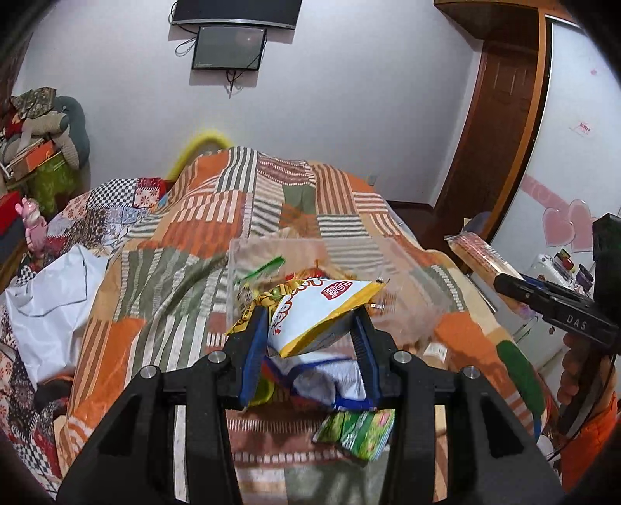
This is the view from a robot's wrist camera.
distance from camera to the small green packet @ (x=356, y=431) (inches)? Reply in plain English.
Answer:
The depth is 6.2 inches.
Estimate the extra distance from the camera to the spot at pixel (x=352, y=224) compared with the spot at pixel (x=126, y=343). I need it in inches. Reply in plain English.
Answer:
Just about 16.7 inches.
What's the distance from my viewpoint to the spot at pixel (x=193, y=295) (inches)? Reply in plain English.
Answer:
The depth is 11.6 inches.
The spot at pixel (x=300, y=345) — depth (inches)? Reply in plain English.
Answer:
It's roughly 3.7 inches from the lens.
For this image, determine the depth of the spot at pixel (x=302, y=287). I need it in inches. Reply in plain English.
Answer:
That's 4.7 inches.
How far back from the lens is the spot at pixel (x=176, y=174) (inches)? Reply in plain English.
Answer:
Approximately 51.6 inches.
